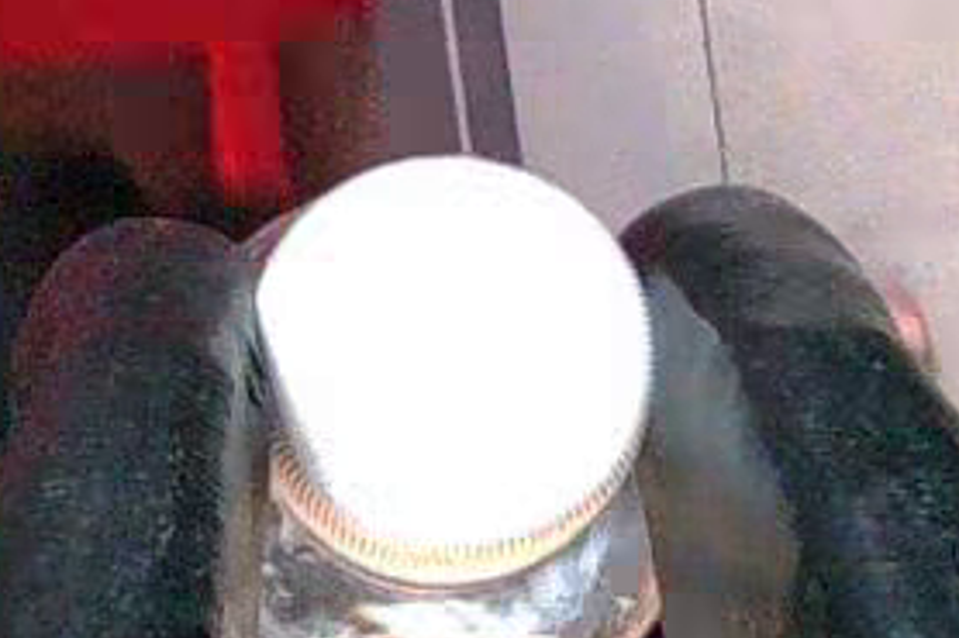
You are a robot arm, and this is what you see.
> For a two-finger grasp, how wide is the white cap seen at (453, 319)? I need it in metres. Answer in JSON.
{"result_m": 0.024}
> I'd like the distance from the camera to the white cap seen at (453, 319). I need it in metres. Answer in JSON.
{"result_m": 0.090}
